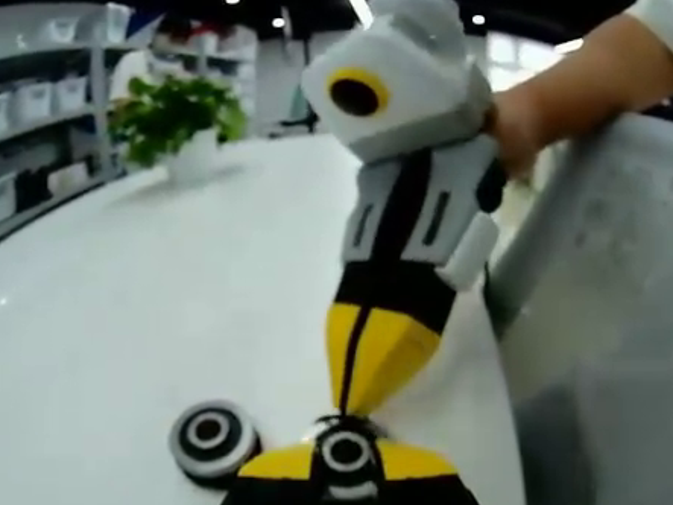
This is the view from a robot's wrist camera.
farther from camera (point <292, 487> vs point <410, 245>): Point <410, 245>
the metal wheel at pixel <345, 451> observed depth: 12 cm
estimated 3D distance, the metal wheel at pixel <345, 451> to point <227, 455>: 5 cm
